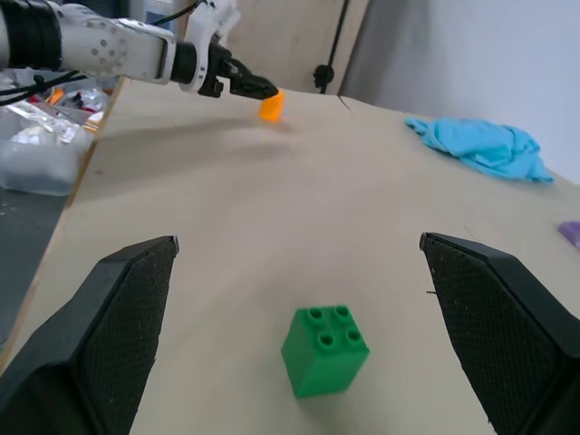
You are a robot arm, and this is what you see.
[request] Is the spot at (406, 123) set back farther from the camera than the spot at (436, 222)? (yes/no)
[reply] Yes.
[request] Estimate the distance from the camera to the spot at (112, 238). Answer in cm. Leave out the unit.
[reply] 26.0
[request] Is the spot at (486, 292) in front of the spot at (218, 20), as seen from the camera? (yes/no)
[reply] Yes.
[request] In this picture, how far from the camera is the spot at (110, 125) (cm)? Leave out the unit.
[reply] 39.8
[request] Tell me the distance from the viewpoint to the spot at (92, 219). Answer in cm. Leave out the unit.
[reply] 27.1
